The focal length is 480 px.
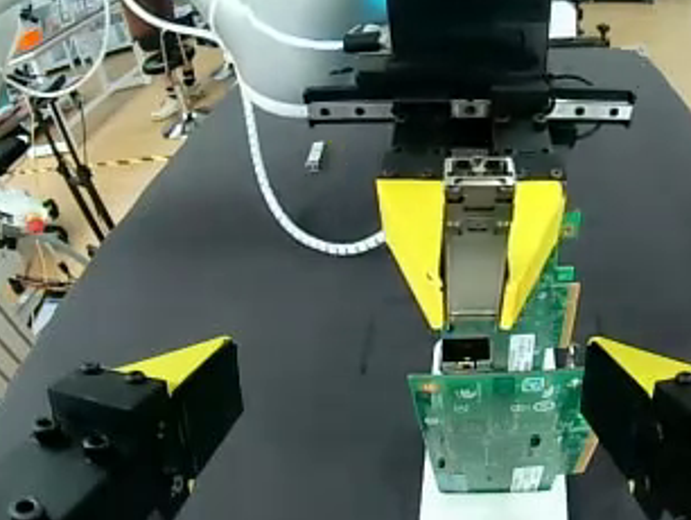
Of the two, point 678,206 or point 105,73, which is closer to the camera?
point 678,206

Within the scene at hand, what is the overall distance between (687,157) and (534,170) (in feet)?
1.211

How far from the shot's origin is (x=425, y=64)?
0.171 m

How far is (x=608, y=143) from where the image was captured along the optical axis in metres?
0.439

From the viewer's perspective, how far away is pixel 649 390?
0.231ft

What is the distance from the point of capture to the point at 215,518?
0.262m

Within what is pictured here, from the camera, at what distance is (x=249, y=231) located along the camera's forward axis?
0.464 meters

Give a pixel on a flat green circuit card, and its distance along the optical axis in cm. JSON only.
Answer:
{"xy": [497, 432], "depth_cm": 16.1}

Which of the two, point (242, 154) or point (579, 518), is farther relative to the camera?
point (242, 154)

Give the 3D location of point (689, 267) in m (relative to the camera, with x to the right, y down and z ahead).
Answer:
(0.263, 0.017, 0.302)

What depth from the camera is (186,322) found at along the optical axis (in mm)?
392

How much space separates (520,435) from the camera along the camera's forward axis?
0.161 metres

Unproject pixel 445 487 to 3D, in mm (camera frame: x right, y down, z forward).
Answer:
(44, 114, 213)

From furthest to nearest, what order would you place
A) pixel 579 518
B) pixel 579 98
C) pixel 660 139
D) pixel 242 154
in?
1. pixel 242 154
2. pixel 660 139
3. pixel 579 518
4. pixel 579 98

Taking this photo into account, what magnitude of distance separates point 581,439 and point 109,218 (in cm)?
170.1

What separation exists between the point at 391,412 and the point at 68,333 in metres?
0.321

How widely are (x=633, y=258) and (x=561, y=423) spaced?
0.777 ft

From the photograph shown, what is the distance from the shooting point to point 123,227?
1.722 feet
